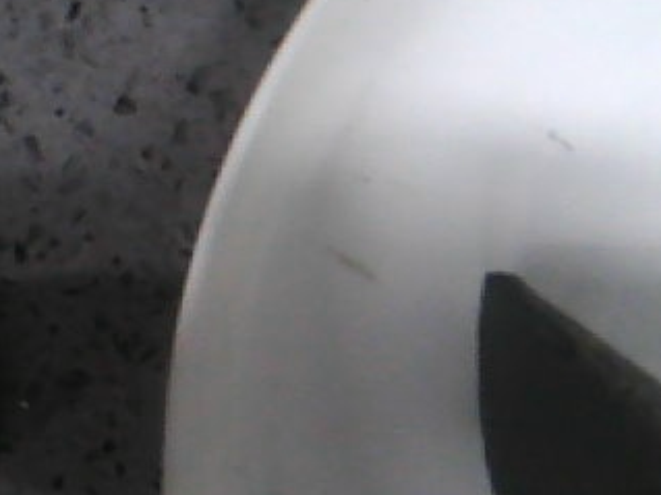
**Question:** Let me know the depth of the spot at pixel (125, 148). (Unit: mm)
**Answer:** 124

**Question:** Which is closer to the camera if you compare the spot at pixel (572, 334) and the spot at pixel (591, 92)?
**Answer:** spot at pixel (572, 334)

**Question:** I'm checking: the spot at pixel (94, 382) further than 55 mm from the camera?
**Answer:** yes

**Question:** Depth reading at the spot at pixel (38, 293)? (Unit: mm)
**Answer:** 124

**Question:** Work out how far the spot at pixel (614, 40) is from the camera's viewpoint. (Unit: mm)
**Answer:** 130

**Question:** If I'm looking through this camera, how far away is the spot at pixel (533, 409)? (Unit: mm)
**Answer:** 110

